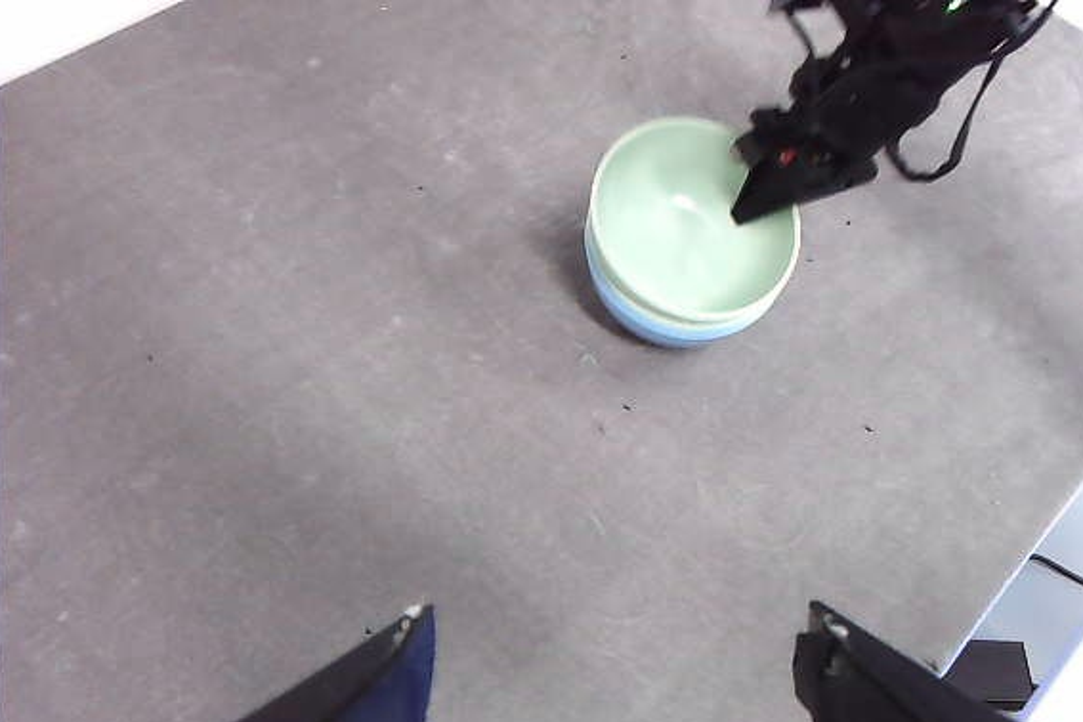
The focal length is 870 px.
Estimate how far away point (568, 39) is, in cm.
76.1
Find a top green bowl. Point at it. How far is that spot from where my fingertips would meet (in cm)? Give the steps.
Where the fingertips would meet: at (618, 634), depth ~ 13.3 cm
Top green bowl: at (667, 237), depth ~ 58.0 cm
Forward = object depth - fingertip depth = 58.0 - 13.3 = 44.7 cm
Right of the fingertips ~ 3.2 cm
Down from the fingertips ~ -17.6 cm
Distance = sqrt(forward**2 + right**2 + down**2) = sqrt(44.7**2 + 3.2**2 + (-17.6)**2) = 48.1 cm
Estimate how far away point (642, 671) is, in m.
0.500
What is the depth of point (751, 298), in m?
0.556
